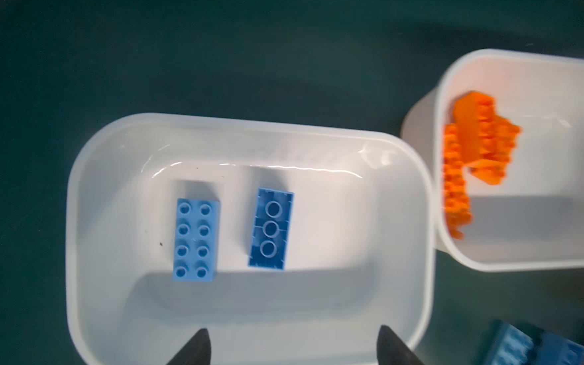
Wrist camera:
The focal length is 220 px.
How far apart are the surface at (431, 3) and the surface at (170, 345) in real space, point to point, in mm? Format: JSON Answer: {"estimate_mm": 385}
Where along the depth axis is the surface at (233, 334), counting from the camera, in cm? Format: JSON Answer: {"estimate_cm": 17.8}
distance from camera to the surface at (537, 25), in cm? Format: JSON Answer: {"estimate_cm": 26.4}
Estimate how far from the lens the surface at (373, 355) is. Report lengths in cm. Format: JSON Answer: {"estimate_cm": 15.8}
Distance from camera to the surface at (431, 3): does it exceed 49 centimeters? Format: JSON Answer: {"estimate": false}
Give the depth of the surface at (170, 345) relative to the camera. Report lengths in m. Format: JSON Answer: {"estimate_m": 0.160}
